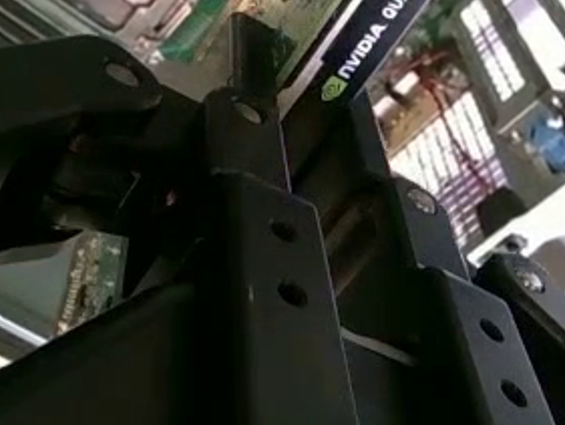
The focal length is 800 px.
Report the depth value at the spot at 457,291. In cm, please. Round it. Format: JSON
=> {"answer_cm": 10}
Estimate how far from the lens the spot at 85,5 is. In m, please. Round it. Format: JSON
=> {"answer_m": 0.38}
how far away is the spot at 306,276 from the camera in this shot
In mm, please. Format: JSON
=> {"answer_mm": 88}
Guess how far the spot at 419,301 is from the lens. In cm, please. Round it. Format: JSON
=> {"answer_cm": 10}
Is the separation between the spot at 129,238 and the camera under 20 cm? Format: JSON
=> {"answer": true}
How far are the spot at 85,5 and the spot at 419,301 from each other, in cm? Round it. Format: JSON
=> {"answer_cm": 33}
